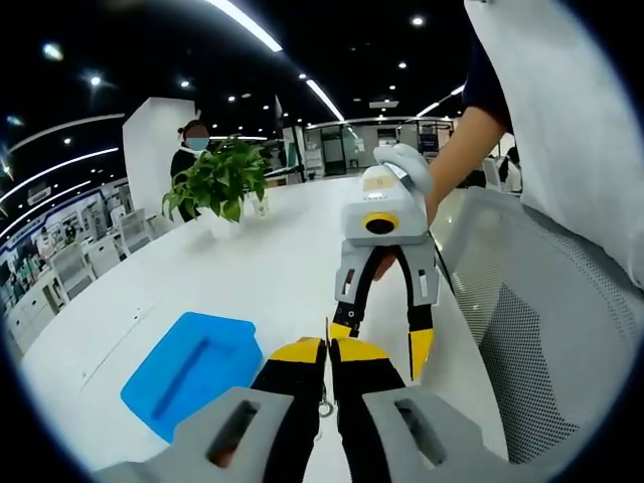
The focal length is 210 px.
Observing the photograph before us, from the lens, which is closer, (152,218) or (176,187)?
(176,187)

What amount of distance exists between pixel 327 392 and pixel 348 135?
19.333 feet

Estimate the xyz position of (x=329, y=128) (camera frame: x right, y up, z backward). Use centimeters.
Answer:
(8.3, 307.2, -516.9)

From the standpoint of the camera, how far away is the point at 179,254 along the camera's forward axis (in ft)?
1.964

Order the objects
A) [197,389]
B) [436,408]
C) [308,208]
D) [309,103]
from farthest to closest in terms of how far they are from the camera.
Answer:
1. [309,103]
2. [308,208]
3. [197,389]
4. [436,408]

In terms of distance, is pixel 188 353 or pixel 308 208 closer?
pixel 188 353

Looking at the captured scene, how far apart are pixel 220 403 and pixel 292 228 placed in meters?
0.633

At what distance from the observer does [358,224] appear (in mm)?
169

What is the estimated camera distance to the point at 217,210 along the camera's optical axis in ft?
1.895

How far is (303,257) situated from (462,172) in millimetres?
359

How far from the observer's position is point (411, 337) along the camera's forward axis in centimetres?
15.8

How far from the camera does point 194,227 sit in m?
0.927

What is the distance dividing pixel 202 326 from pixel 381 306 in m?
0.253

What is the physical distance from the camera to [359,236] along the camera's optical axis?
7.33 inches

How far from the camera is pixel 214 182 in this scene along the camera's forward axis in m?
0.561

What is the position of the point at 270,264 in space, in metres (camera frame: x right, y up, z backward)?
(-0.125, -0.049, -0.458)

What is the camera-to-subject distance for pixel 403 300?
0.958 feet

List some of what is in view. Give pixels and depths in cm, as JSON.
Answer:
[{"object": "blue container", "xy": [190, 367], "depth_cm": 19.8}, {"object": "potted plant", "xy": [216, 182], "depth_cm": 56.4}]
